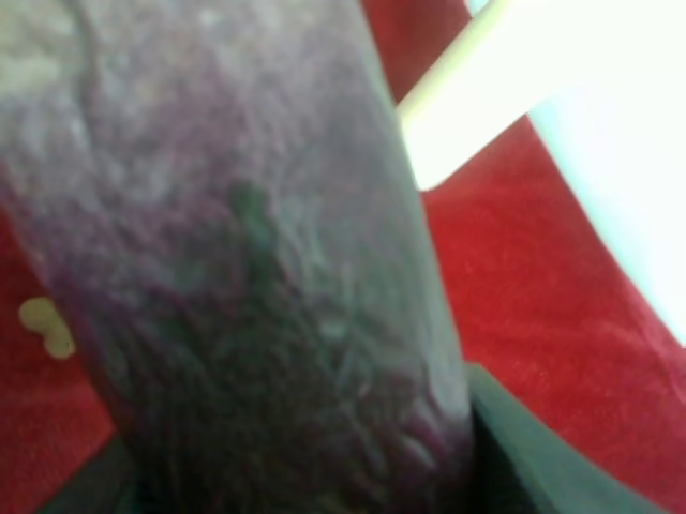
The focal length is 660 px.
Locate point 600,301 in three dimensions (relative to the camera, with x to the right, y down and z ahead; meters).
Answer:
(0.157, 0.019, 0.412)

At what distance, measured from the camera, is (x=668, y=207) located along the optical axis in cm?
40.8

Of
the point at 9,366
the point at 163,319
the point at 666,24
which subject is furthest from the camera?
the point at 666,24

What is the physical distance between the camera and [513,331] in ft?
1.246

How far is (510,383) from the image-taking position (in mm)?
367

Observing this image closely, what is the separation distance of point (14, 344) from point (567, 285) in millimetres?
304

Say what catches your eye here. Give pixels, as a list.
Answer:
- eggplant [248,277]

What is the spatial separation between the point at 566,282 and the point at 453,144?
0.483ft

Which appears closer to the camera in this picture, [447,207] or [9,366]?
[9,366]

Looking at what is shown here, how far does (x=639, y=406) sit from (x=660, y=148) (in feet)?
0.510

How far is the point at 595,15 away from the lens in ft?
0.766

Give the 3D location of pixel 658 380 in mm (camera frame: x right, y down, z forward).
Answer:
(193, 69, 414)

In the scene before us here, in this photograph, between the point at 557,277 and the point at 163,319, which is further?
the point at 557,277

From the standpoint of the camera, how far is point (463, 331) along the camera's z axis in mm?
365

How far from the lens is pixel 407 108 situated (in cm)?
31.5

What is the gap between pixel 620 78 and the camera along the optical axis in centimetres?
39.6

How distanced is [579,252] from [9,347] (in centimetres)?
32.2

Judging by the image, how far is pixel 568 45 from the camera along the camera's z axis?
244mm
